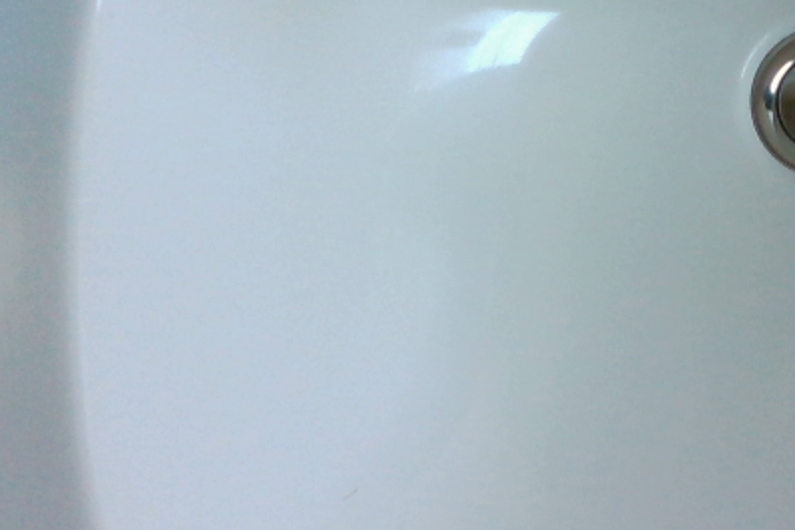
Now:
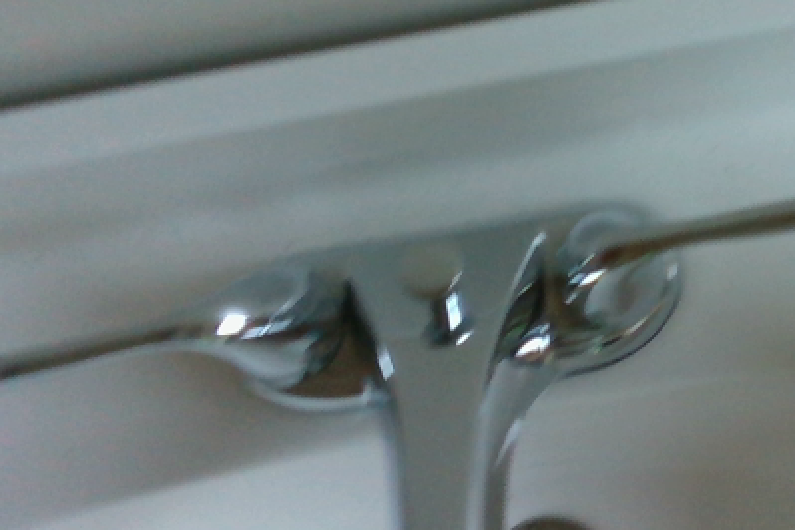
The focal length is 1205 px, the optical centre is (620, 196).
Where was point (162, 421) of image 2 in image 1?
out of view
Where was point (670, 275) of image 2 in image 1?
out of view
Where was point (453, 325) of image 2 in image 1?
out of view
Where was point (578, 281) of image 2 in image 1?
out of view
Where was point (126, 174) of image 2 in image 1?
out of view
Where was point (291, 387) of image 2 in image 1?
out of view
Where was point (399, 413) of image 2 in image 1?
out of view
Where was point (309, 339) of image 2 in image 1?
out of view
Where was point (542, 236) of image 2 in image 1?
out of view
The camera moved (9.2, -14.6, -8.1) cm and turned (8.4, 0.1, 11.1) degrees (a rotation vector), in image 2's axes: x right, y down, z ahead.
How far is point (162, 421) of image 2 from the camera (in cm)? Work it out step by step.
Same point in image 1: out of view, so can't triangulate
Depth ≈ 38.5 cm
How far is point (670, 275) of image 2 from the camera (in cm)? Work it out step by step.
Same point in image 1: out of view, so can't triangulate
Depth ≈ 37.3 cm
